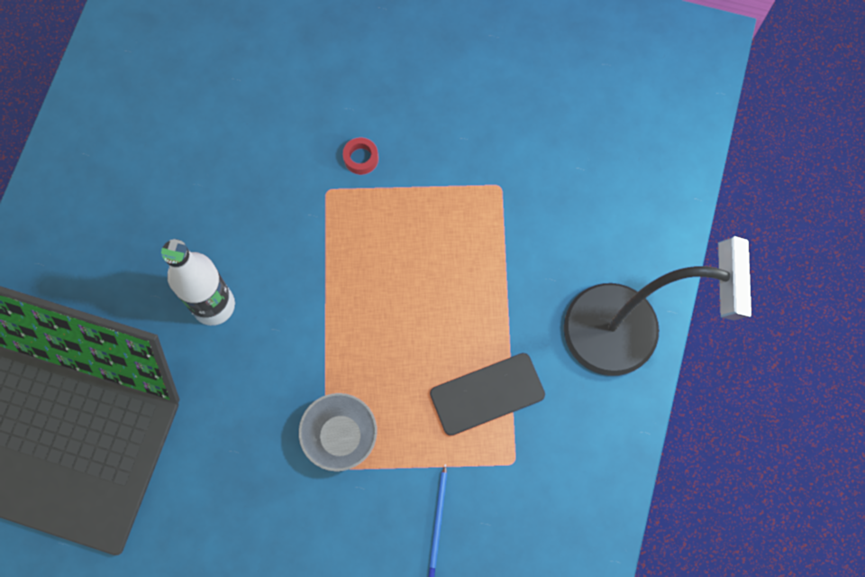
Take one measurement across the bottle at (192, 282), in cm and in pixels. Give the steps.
Actual size: about 5.7 cm
Endpoints: (176, 294), (214, 268)
Apparent size = sqrt((214 - 176)^2 + (294 - 268)^2) = 46 px
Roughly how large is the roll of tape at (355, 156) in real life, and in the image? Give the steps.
Actual size: about 4.9 cm
Endpoints: (343, 156), (377, 156)
Apparent size = 377 - 343 = 34 px
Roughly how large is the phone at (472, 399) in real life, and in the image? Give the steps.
Actual size: about 14.7 cm
Endpoints: (437, 413), (537, 374)
Apparent size = sqrt((537 - 437)^2 + (413 - 374)^2) = 107 px
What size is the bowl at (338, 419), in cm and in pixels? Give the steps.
Actual size: about 10.0 cm
Endpoints: (338, 393), (338, 470)
Apparent size = 470 - 393 = 77 px
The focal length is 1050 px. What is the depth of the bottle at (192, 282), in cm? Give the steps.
Depth = focal length * actual size / apparent size = 1050 * 5.7 / 46 = 130.1 cm
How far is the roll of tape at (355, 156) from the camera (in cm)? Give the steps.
Depth = focal length * actual size / apparent size = 1050 * 4.9 / 34 = 151.3 cm
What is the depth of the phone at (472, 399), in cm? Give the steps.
Depth = focal length * actual size / apparent size = 1050 * 14.7 / 107 = 144.3 cm
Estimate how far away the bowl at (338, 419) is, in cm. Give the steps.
Depth = focal length * actual size / apparent size = 1050 * 10.0 / 77 = 136.4 cm
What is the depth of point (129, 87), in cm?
155.1
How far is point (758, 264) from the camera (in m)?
2.26
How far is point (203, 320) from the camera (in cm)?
142.6
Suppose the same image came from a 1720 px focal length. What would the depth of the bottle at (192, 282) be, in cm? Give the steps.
Depth = focal length * actual size / apparent size = 1720 * 5.7 / 46 = 213.1 cm
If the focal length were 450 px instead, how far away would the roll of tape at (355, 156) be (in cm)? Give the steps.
Depth = focal length * actual size / apparent size = 450 * 4.9 / 34 = 64.9 cm
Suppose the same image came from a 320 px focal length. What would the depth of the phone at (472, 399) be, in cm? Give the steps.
Depth = focal length * actual size / apparent size = 320 * 14.7 / 107 = 44.0 cm
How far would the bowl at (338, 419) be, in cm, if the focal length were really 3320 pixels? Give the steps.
Depth = focal length * actual size / apparent size = 3320 * 10.0 / 77 = 431.2 cm
